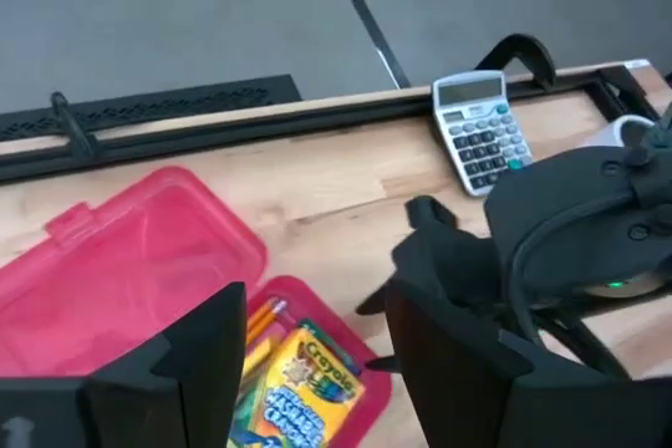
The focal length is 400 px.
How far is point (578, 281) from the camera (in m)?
0.16
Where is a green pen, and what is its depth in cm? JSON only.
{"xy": [305, 324], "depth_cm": 35.3}
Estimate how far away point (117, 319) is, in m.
0.33
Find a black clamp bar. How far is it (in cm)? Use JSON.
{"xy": [84, 144], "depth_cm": 36.4}
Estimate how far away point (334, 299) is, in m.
0.39
